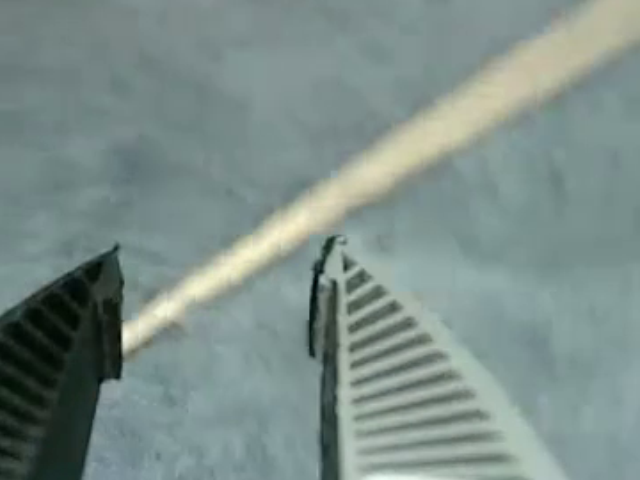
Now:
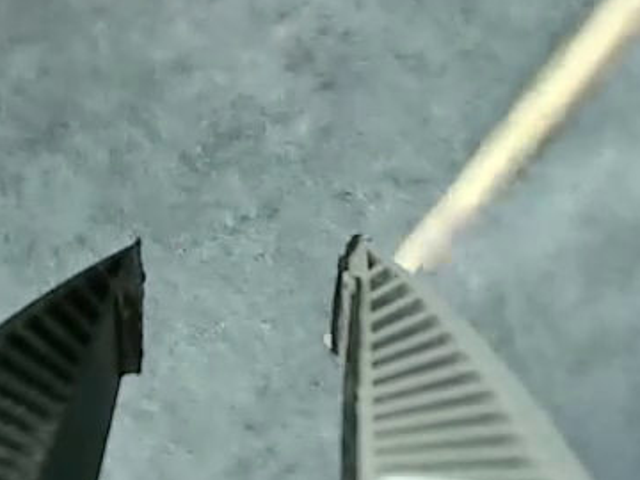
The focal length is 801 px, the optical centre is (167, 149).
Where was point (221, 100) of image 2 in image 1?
[62, 151]
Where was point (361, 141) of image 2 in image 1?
[145, 213]
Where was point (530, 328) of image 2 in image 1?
[207, 382]
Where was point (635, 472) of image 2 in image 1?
out of view
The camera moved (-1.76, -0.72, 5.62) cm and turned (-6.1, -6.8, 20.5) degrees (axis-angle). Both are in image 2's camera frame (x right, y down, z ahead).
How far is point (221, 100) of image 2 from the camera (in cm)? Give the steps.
Same point in image 1: (62, 151)
Lens distortion: small
With the camera's turn undone = (62, 151) rotated by (6.1, 6.8, -20.5) degrees = (148, 87)
Disparity in x = 148 - 221 = -73 px
Pixels from centre = 148 - 167 = -19 px
Depth = (focal length * move right - pixels from centre * move ahead) / disparity = (801 * (-1.76) - (-19) * 5.62) / (-73) = (-1409.76 - (-106.78)) / (-73) = -1302.98 / (-73) = 17.8 cm
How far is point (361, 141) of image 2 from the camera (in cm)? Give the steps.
Same point in image 1: (145, 213)
Lens distortion: small
With the camera's turn undone = (145, 213) rotated by (6.1, 6.8, -20.5) degrees = (247, 116)
Disparity in x = 247 - 361 = -114 px
Pixels from centre = 247 - 167 = 80 px
Depth = (focal length * move right - pixels from centre * move ahead) / disparity = (801 * (-1.76) - 80 * 5.62) / (-114) = (-1409.76 - 449.6) / (-114) = -1859.36 / (-114) = 16.3 cm
